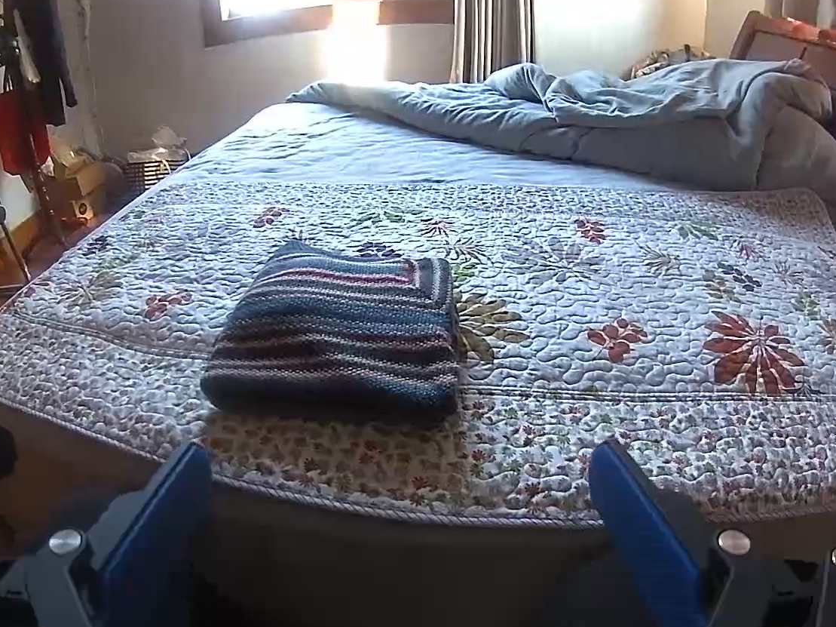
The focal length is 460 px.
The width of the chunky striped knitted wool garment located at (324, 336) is 0.256 m.
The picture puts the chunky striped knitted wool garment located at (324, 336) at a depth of 0.476 m.
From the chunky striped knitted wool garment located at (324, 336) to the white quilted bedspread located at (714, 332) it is 0.491 m.
